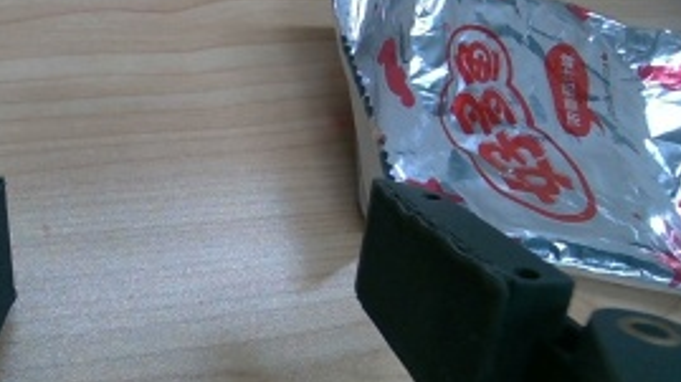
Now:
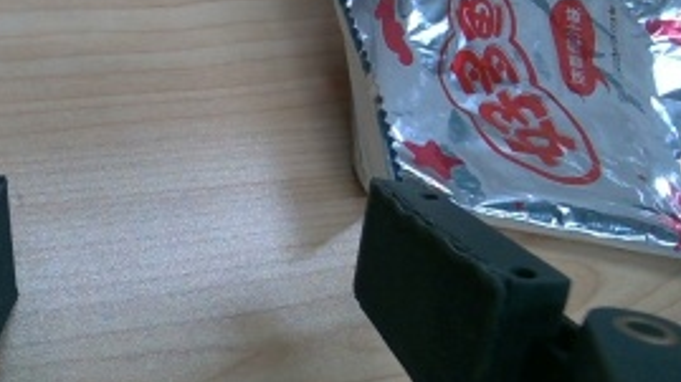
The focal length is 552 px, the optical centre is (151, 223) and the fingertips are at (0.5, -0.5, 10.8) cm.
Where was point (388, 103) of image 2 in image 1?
[391, 143]
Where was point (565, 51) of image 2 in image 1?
[561, 95]
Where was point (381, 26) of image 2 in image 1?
[383, 71]
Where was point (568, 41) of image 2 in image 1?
[563, 85]
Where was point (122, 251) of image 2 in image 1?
[141, 280]
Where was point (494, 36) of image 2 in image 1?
[492, 80]
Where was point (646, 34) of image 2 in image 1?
[638, 79]
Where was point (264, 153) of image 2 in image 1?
[274, 189]
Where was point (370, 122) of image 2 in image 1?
[373, 160]
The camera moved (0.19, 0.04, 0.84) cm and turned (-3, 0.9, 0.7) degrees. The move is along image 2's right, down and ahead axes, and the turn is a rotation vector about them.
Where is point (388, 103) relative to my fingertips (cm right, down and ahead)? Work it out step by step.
Match in image 1: (391, 143)
Lens distortion: small
With the camera's turn undone = (391, 143) rotated by (3, -0.9, -0.7) degrees = (382, 111)
Disparity in y = 111 - 103 = 8 px, too small to triangulate
Depth by eye: about 14.9 cm
Right of the camera = (x - centre x) * depth / focal length = (388 - 151) * 14.9 / 552 = 6.4 cm
Down from the camera = (y - centre y) * depth / focal length = (103 - 223) * 14.9 / 552 = -3.2 cm
Offset = (right, down, depth) - fingertips = (6.4, -3.2, 14.9) - (0.5, -0.5, 10.8) = (5.9, -2.7, 4.1) cm
If I closed now, would that point be between the fingertips? no
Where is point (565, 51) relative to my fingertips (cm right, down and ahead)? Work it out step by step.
Match in image 1: (561, 95)
Lens distortion: small
With the camera's turn undone = (561, 95) rotated by (3, -0.9, -0.7) degrees = (551, 61)
Disparity in x = 551 - 565 = -14 px
Pixels from centre = 551 - 151 = 400 px
Depth = (focal length * move right - pixels from centre * move ahead) / disparity = (552 * 0.19 - 400 * 0.84) / (-14) = (104.88 - 336) / (-14) = -231.12 / (-14) = 16.5 cm
Right of the camera = (x - centre x) * depth / focal length = (565 - 151) * 16.5 / 552 = 12.4 cm
Down from the camera = (y - centre y) * depth / focal length = (51 - 223) * 16.5 / 552 = -5.1 cm
Offset = (right, down, depth) - fingertips = (12.4, -5.1, 16.5) - (0.5, -0.5, 10.8) = (11.9, -4.6, 5.7) cm
If I closed now, would that point be between the fingertips? no
